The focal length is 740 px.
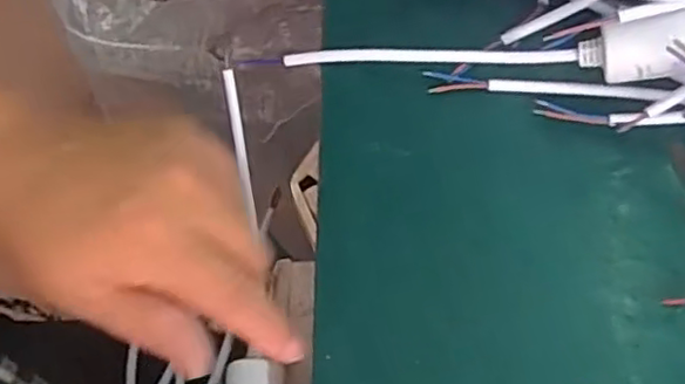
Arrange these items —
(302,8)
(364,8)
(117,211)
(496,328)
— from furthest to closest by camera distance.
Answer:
(302,8) > (364,8) > (496,328) > (117,211)

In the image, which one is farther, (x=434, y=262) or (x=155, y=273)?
(x=434, y=262)

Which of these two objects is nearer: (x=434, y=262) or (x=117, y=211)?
(x=117, y=211)

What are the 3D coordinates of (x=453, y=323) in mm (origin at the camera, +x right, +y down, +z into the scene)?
(46, 54, 297)

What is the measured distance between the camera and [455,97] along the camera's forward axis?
0.34 m

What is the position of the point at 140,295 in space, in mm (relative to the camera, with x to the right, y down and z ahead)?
(-73, 38, 271)

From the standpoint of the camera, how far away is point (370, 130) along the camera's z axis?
336mm

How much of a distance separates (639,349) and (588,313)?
0.082 ft

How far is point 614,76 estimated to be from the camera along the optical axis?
32.0 centimetres

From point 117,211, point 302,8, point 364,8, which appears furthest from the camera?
point 302,8

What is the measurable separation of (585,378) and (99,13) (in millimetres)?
384

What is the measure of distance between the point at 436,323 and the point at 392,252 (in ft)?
0.12

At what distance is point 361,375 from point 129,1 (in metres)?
0.34

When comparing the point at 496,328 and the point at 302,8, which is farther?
the point at 302,8

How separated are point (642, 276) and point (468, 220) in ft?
0.25

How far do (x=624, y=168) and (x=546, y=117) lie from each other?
41 mm

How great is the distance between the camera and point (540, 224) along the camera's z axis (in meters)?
0.32

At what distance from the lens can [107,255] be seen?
26.8cm

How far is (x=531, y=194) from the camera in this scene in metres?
0.32

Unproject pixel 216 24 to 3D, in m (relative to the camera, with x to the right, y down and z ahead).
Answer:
(-0.080, -0.107, 0.492)

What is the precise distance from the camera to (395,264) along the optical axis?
30.8 centimetres

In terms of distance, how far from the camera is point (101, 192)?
270 millimetres

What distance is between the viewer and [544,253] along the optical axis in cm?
31.0
